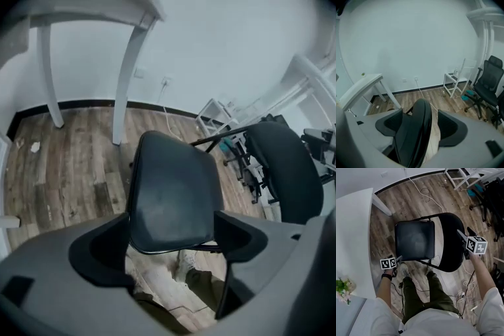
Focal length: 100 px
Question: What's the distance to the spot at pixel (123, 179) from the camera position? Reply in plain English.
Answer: The z-distance from the camera to the spot at pixel (123, 179) is 61.1 cm.

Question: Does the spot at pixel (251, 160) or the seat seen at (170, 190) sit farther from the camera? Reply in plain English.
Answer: As for the spot at pixel (251, 160) and the seat seen at (170, 190), the farther away is the spot at pixel (251, 160).

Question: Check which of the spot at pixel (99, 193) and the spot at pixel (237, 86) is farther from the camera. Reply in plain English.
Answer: Of the spot at pixel (99, 193) and the spot at pixel (237, 86), the one farther from the camera is the spot at pixel (237, 86).

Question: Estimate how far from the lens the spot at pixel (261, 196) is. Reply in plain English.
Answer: The z-distance from the camera to the spot at pixel (261, 196) is 160.2 cm.

